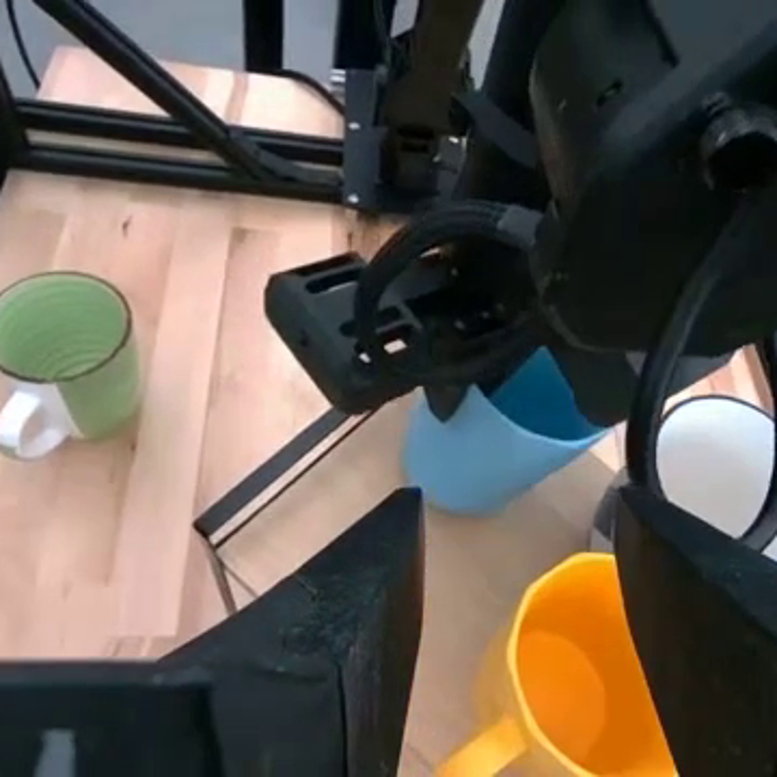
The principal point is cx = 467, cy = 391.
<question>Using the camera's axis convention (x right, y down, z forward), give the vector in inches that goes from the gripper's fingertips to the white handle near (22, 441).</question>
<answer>(-11.2, 0.5, 12.9)</answer>
